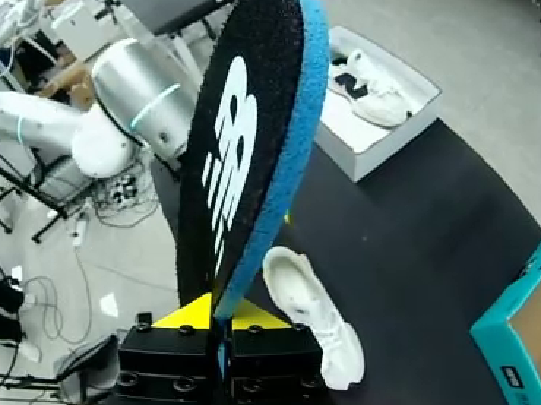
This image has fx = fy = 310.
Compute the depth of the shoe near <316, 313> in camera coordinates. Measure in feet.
1.5
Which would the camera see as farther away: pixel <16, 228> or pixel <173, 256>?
pixel <16, 228>
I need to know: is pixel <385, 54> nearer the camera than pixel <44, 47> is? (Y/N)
Y.
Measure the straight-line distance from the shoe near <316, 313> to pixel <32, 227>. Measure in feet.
7.8
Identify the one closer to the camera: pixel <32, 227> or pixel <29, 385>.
pixel <29, 385>
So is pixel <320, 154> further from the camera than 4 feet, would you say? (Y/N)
N.
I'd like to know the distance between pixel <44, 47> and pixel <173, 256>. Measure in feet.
12.4
